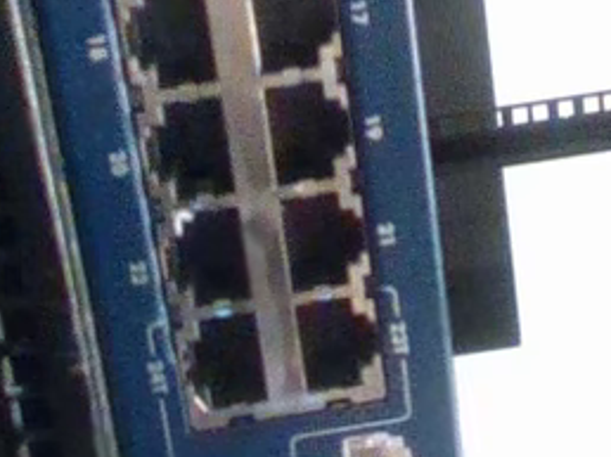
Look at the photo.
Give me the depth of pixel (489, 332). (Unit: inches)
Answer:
about 112.1 in
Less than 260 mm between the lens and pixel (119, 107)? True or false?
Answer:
true
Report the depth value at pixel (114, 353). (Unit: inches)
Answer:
about 7.3 in
